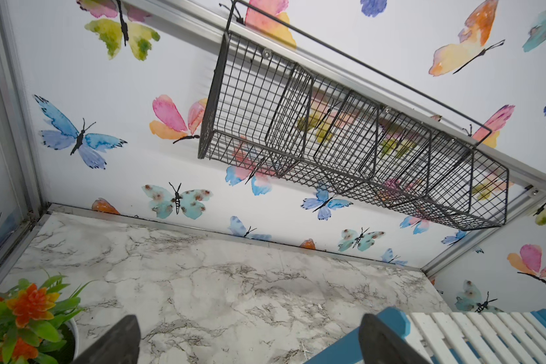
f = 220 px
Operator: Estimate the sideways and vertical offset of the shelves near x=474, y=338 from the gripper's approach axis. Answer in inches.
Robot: right by 8.9in and down by 5.0in
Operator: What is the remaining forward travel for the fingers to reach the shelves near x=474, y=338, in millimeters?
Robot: approx. 74mm
